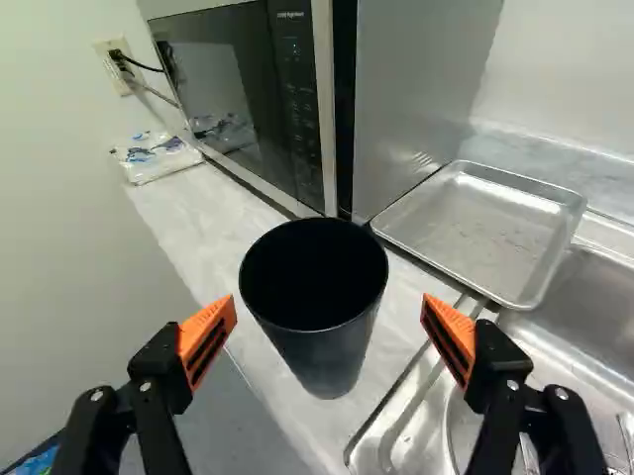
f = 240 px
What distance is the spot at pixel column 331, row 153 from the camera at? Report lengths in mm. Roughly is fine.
256 mm
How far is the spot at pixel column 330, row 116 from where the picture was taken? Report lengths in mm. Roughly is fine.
229 mm
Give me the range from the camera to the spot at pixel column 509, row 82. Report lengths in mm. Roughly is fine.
433 mm
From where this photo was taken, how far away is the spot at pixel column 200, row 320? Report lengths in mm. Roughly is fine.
144 mm
